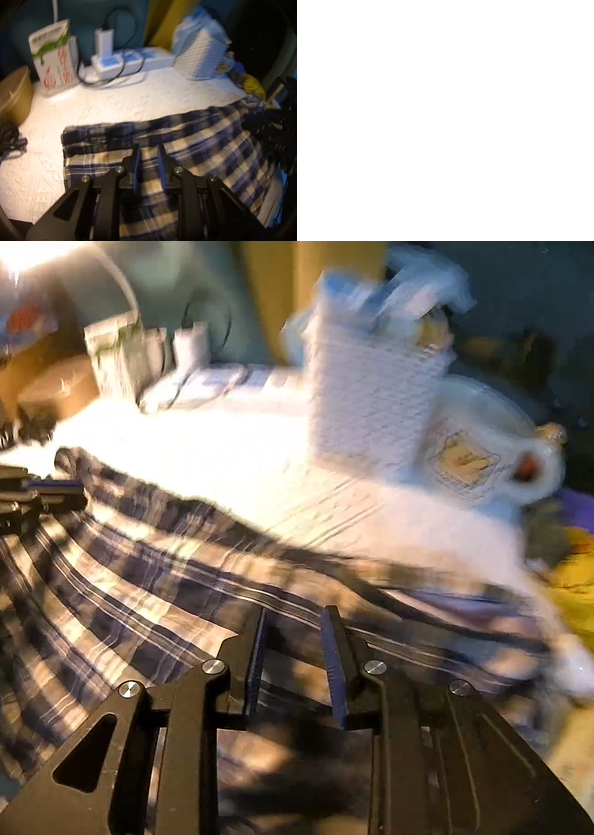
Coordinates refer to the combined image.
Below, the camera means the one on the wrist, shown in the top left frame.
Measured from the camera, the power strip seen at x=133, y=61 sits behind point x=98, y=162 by 90 mm.
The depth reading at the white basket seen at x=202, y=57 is 188 mm.
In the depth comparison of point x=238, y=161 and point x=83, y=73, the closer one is point x=238, y=161.
